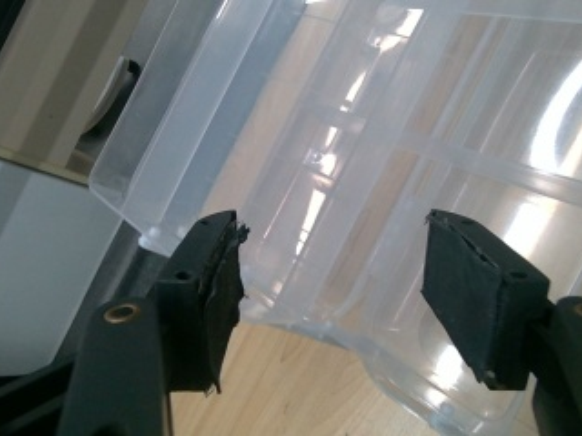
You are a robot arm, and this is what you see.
Please report the distance between the lens and point x=382, y=384.
About 30.3 centimetres
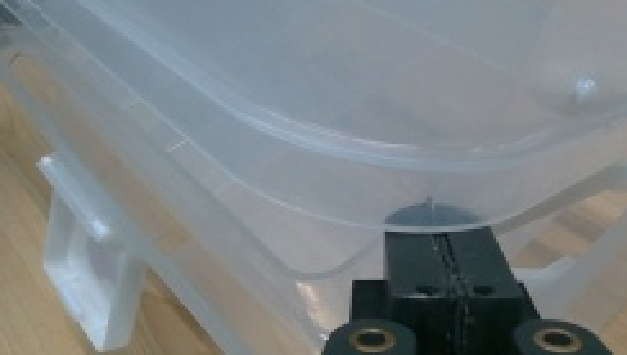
Please report the distance between the lens and point x=425, y=261.
About 9.2 centimetres
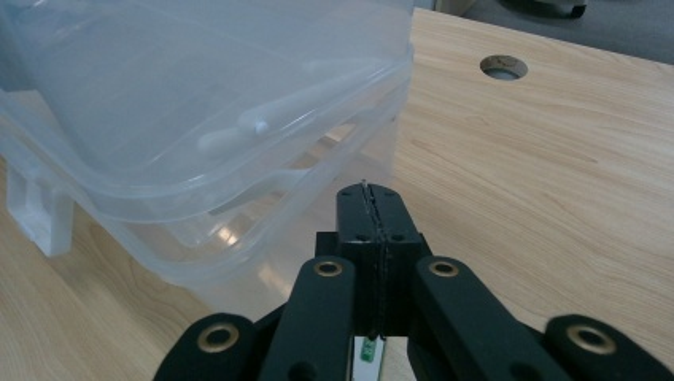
Please report the distance between the lens and point x=625, y=224.
About 24.8 centimetres
